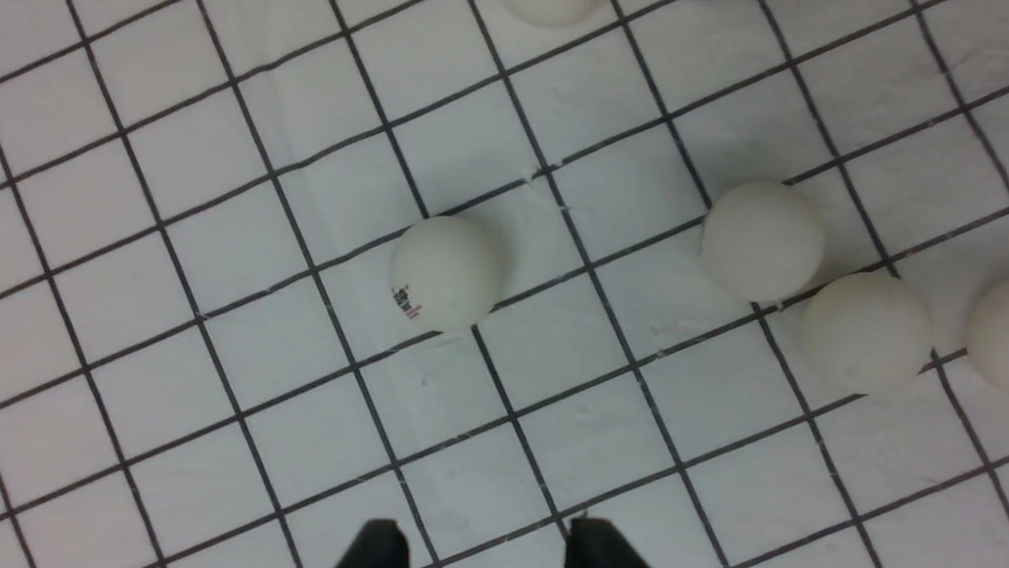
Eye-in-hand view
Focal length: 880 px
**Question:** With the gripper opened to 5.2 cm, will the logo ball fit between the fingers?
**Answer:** yes

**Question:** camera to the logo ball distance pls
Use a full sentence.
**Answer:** The depth of the logo ball is 28.8 cm.

